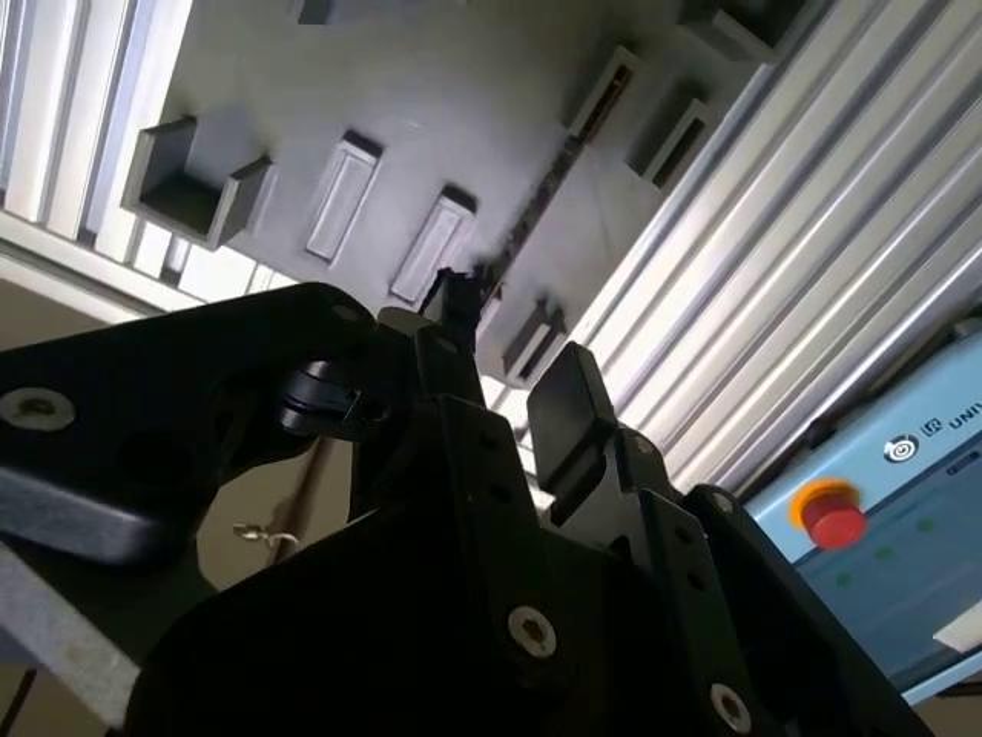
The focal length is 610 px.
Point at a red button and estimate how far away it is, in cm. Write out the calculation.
Position in the image: (833, 521)
Edge pixels: (808, 533), (858, 508)
Size in the image = √((858 − 808)² + (533 − 508)²) = 56 px
Actual size ≈ 2.7 cm
Distance = focal length × actual size ÷ size in the image = 610 × 2.7 ÷ 56 = 29.4 cm
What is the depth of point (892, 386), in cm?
33.0
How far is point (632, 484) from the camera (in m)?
0.10
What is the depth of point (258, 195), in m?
0.27
